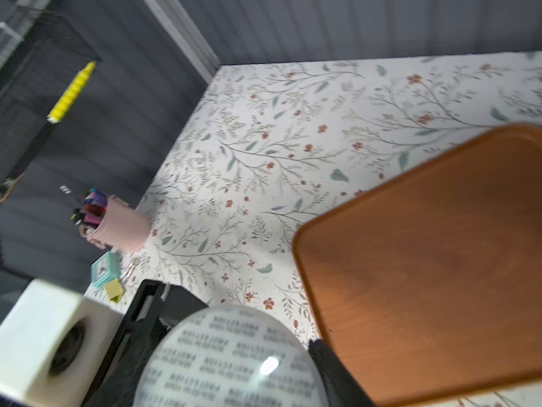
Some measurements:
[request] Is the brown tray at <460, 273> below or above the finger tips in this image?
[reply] above
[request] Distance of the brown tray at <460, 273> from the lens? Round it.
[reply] 28 cm
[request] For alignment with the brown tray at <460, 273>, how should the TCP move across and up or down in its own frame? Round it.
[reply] right by 24 cm, down by 10 cm
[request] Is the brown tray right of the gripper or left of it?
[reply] right
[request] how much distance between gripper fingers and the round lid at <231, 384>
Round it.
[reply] 3 cm
